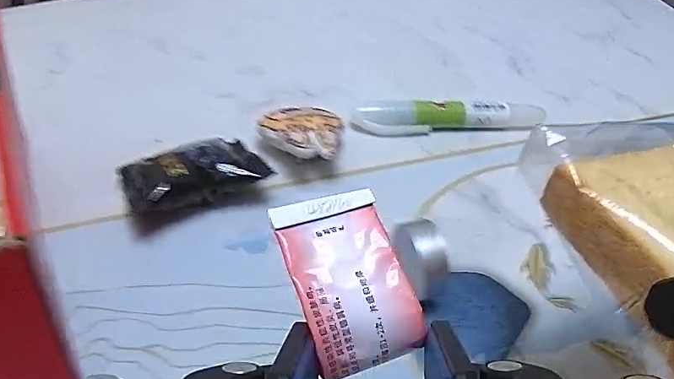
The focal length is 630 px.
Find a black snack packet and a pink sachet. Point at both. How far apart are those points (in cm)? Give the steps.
Black snack packet: at (191, 175), depth ≈ 33.1 cm
Pink sachet: at (365, 316), depth ≈ 14.8 cm
Gap across the image ≈ 10.1 cm
Depth gap = 33.1 - 14.8 = 18.3 cm
Distance = sqrt(gap across the image^2 + depth gap^2) = sqrt(10.1^2 + 18.3^2) = 20.9 cm
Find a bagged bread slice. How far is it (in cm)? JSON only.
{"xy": [646, 216], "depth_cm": 19.7}
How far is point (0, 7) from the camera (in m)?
1.012
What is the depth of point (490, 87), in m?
0.493
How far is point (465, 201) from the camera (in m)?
0.383
